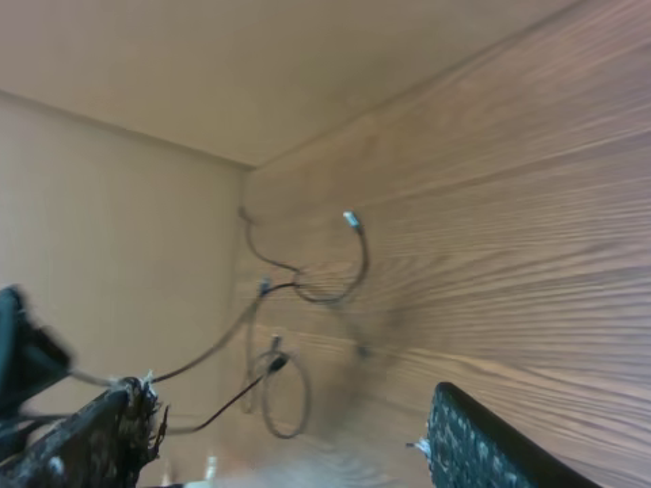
What depth would a depth sensor at the camera report for the spot at pixel [351, 63]? (in centimetres) A rough figure will do. 62
the depth at the spot at pixel [166, 269]? (in centimetres) A rough figure will do. 99
From the camera's point of view, is the spot at pixel [383, 396] more than 50 centimeters away? Return a boolean. True
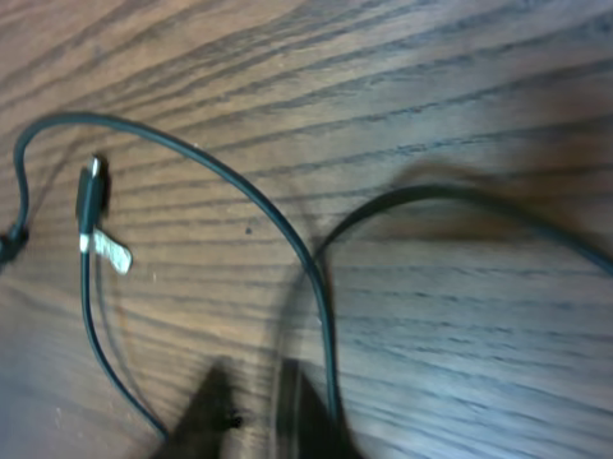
What depth would a depth sensor at the camera report for the spot at pixel [462, 23]? (in centimetres) A rough figure will do. 10
the depth at the spot at pixel [55, 156]? (in centimetres) A rough figure will do. 17
From the camera's point of view, is the spot at pixel [571, 237] more than 8.1 centimeters away? Return a boolean. True
